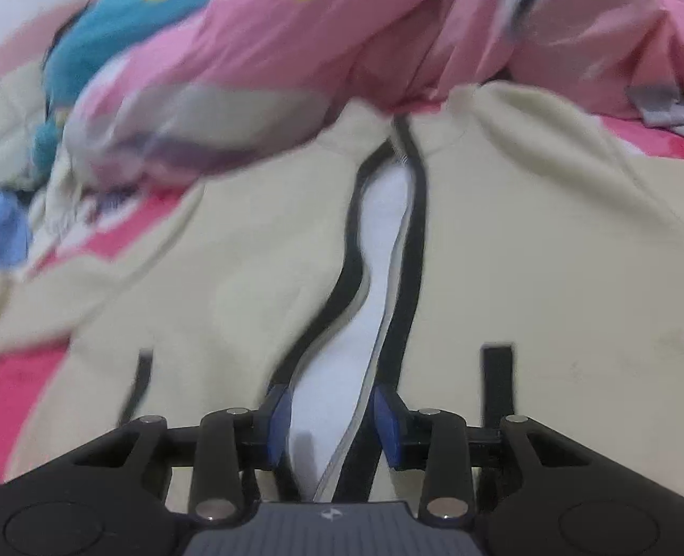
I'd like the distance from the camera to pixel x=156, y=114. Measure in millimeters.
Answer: The depth is 375 mm.
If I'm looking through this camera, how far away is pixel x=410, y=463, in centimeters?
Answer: 8.7 cm from the camera.
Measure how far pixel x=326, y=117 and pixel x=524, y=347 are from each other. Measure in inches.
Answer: Roughly 13.7 in.
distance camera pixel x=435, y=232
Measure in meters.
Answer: The camera is 0.251 m from pixel x=435, y=232.
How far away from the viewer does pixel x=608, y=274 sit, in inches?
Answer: I'd estimate 7.0 in.
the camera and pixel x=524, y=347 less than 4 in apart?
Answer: no
